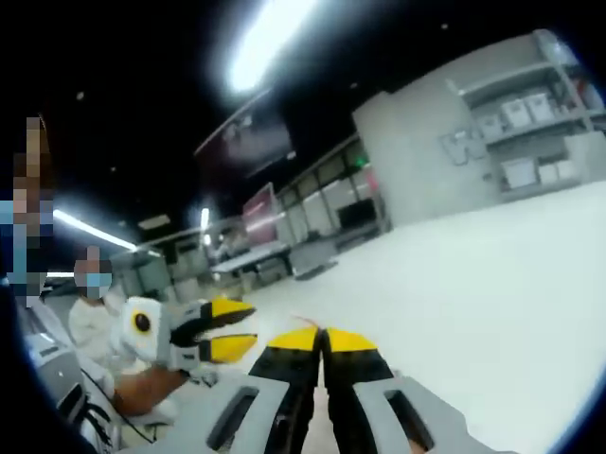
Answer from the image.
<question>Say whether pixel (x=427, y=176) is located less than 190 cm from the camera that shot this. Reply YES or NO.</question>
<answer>NO</answer>
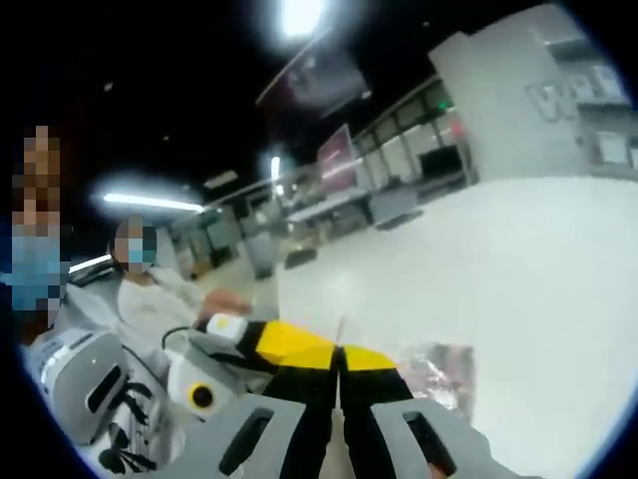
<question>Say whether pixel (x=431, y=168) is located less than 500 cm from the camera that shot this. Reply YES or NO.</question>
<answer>YES</answer>
